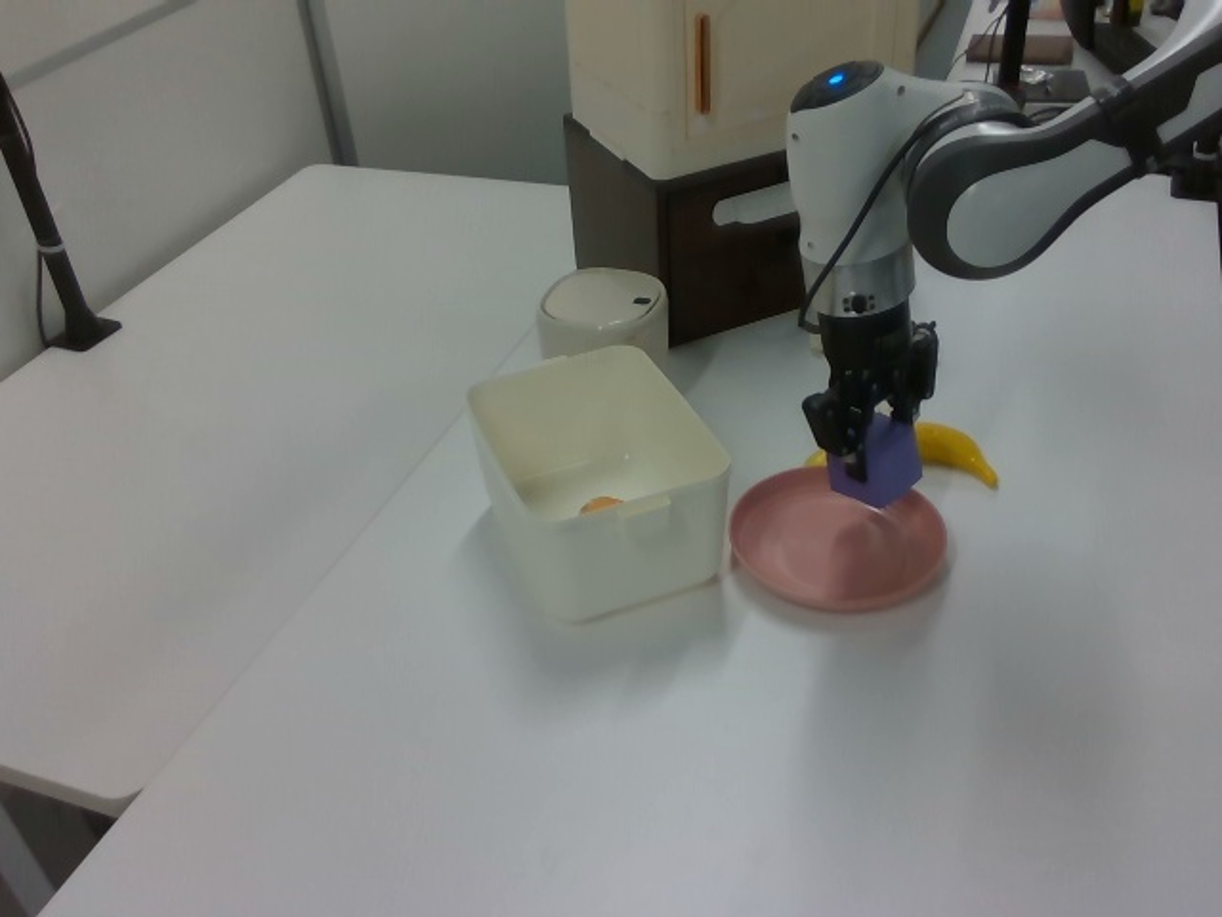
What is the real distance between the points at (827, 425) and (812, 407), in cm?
1.9
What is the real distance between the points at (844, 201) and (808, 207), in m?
0.030
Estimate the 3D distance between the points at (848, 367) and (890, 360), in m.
0.034
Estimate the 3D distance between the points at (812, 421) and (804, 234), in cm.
16.5
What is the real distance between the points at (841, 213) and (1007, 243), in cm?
13.5
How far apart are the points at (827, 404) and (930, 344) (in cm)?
11.4
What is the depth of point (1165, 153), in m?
0.758
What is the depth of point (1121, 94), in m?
0.741
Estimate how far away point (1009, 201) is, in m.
0.763
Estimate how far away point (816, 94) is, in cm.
83.9
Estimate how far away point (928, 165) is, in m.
0.792
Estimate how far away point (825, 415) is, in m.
0.968
